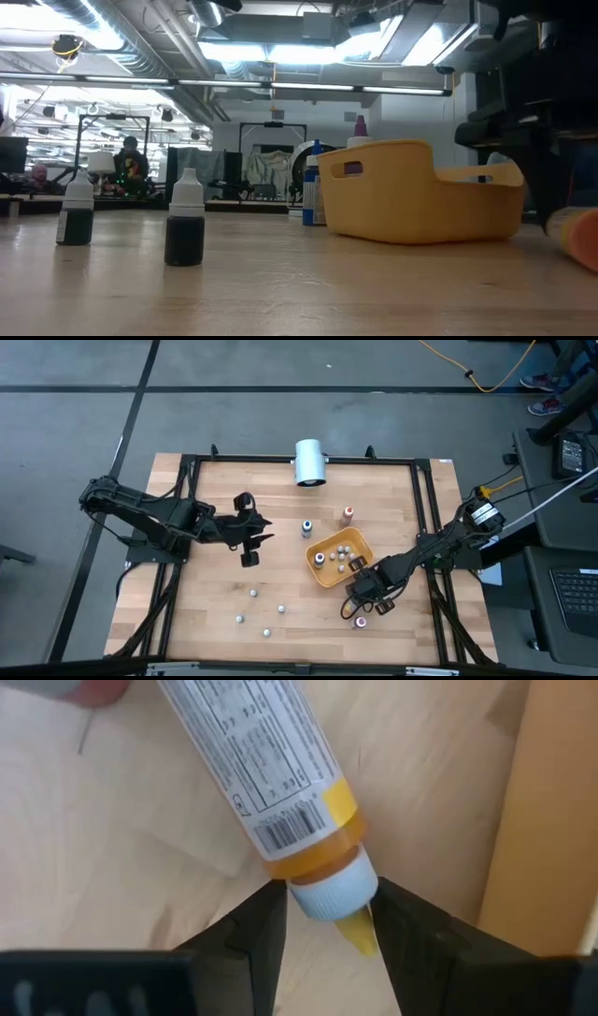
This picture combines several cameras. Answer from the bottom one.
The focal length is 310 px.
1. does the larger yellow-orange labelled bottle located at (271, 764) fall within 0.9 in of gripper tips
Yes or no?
No
